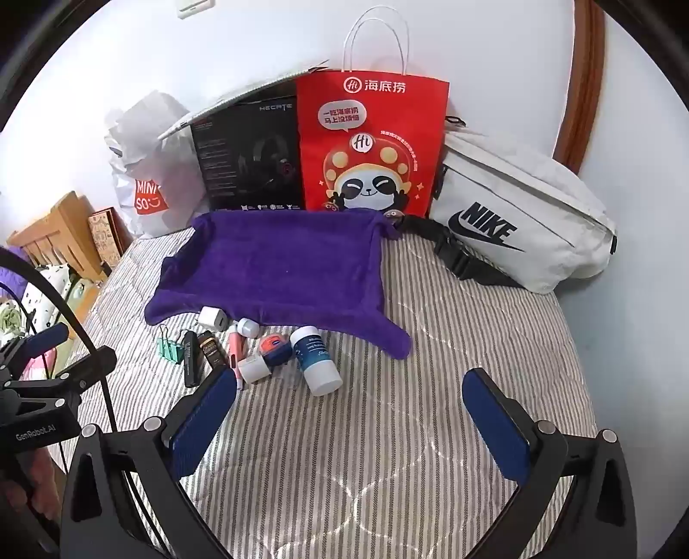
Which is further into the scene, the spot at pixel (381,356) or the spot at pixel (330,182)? The spot at pixel (330,182) is farther.
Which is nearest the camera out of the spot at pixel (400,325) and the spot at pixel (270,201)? The spot at pixel (400,325) is in front.
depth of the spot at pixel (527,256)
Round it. It's about 14 inches away.
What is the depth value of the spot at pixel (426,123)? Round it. It's roughly 13 inches from the lens.
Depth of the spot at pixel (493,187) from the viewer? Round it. About 13 inches from the camera.
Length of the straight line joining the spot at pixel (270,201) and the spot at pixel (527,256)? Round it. It's about 19 inches.
